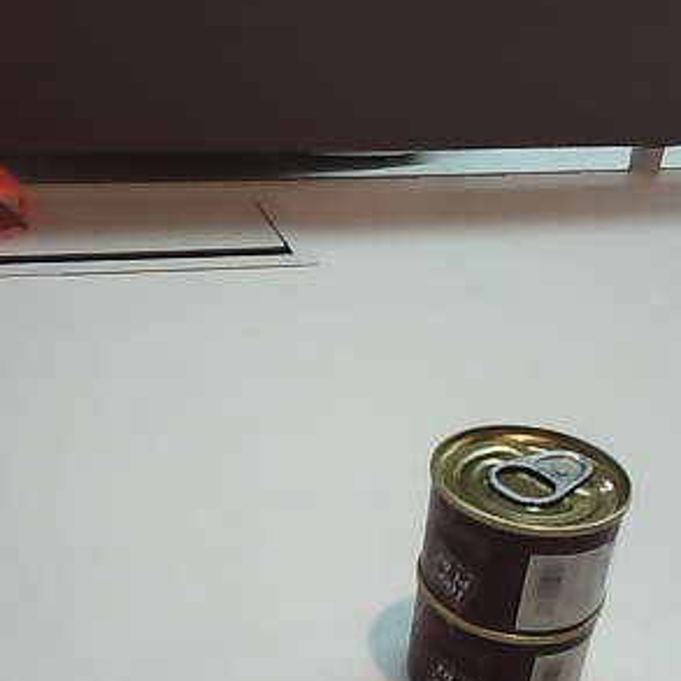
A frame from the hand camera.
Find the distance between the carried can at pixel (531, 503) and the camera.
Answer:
Roughly 0.274 m.
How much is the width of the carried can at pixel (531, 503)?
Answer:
It measures about 0.048 m.
